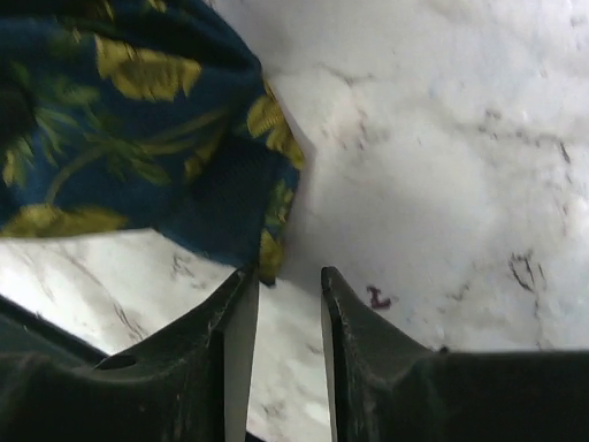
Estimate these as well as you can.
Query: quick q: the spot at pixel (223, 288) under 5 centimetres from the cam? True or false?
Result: False
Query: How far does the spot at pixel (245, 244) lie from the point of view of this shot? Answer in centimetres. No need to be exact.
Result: 15 centimetres
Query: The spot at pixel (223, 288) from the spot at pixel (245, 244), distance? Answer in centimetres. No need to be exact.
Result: 3 centimetres
